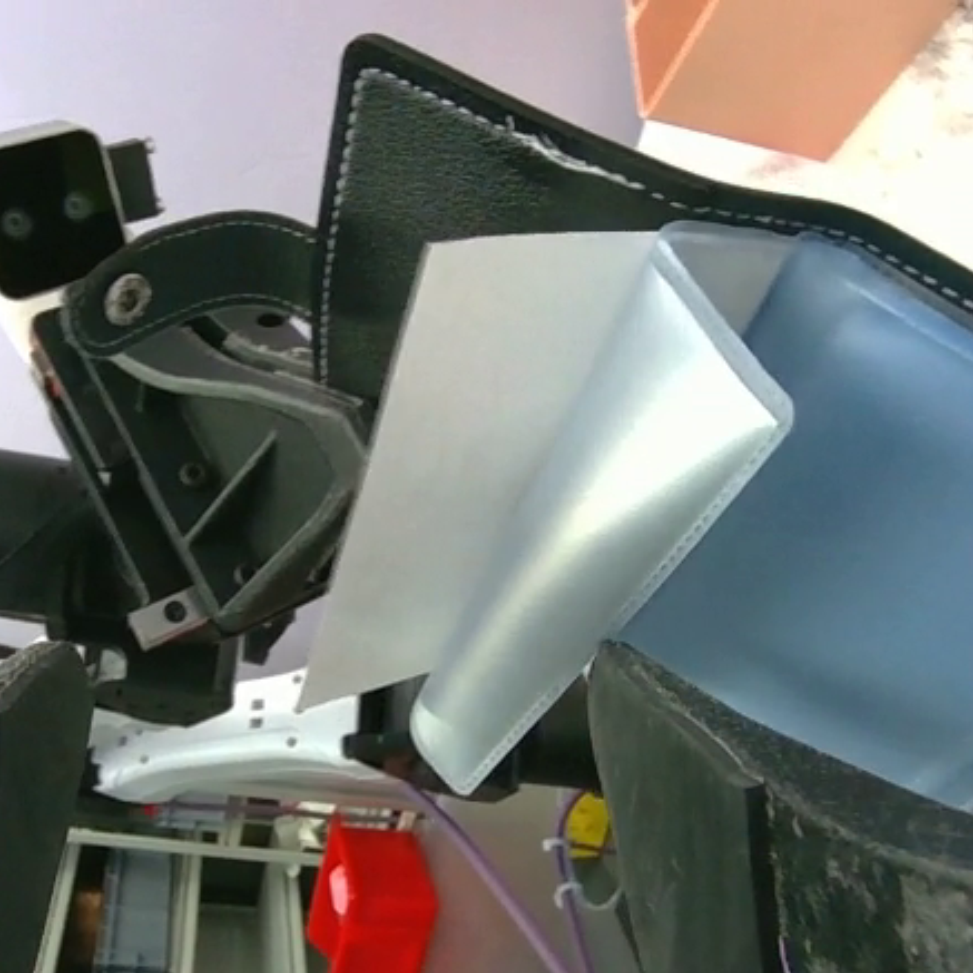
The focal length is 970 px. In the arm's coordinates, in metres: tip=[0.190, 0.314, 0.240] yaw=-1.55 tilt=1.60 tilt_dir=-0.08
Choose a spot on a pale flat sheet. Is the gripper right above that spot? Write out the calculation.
Pale flat sheet: pixel (466, 446)
Going straight down, the gripper lands: right of the image
Gap right in the image ~ 0.037 m, ignoring height (the point only appears left of the landing spot because of the viewpoint)
Gap up in the image ~ 0.011 m
Image right, in the arm's axes = (cos(yaw), sin(yaw)) = (cos(-1.55), sin(-1.55)) = (0.021, -1.000)
Image up, in the arm's axes = (-sin(yaw), cos(yaw)) = (1.000, 0.021)
Move = gap right * image right + gap up * image up = 0.037 * (0.021, -1.000) + 0.011 * (1.000, 0.021) = (0.012, -0.037) m
Goal = tip + move = (0.190, 0.314) + (0.012, -0.037) = (0.202, 0.277) m
Distance to move = sqrt(0.012**2 + (-0.037)**2) = 0.039 m
Lined up (within 0.02 m)? 0.039 >= 0.02, so no
